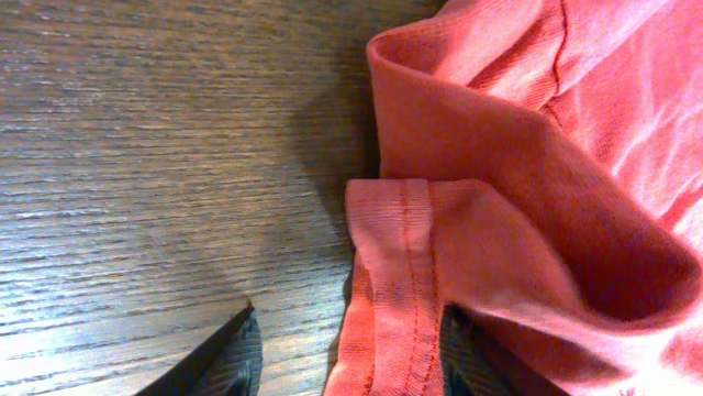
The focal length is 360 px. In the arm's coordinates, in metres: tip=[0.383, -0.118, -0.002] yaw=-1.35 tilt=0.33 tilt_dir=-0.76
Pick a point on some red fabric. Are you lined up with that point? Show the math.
Red fabric: at (531, 226)
Spot straight below the gripper: (340, 306)
Offset right in the picture ≈ 0.039 m
Offset up in the picture ≈ 0.030 m
Picture right, in the arm's axes = (cos(yaw), sin(yaw)) = (cos(-1.35), sin(-1.35)) = (0.219, -0.976)
Picture up, in the arm's axes = (-sin(yaw), cos(yaw)) = (0.976, 0.219)
Move = offset right × picture right + offset up × picture up = 0.039 × (0.219, -0.976) + 0.030 × (0.976, 0.219) = (0.038, -0.031) m
Target = tip + move = (0.383, -0.118) + (0.038, -0.031) = (0.421, -0.149) m
Distance to move = √(0.038² + (-0.031)²) = 0.049 m
Lined up (within 0.02 m)? 0.049 ≥ 0.02, so no
